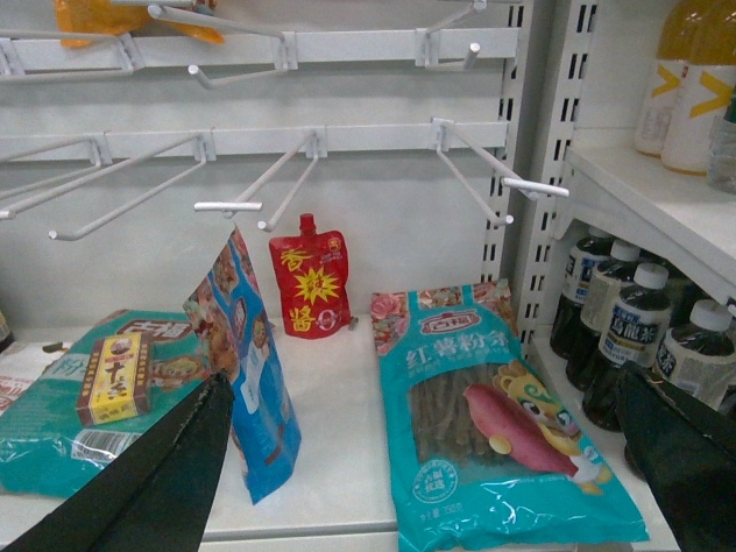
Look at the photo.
Find a blue pouch. Give the pixel, then the depth in mm.

<255, 370>, 413mm

how far away is the teal noodle bag near <496, 427> from the camera in this shot

approx. 437mm

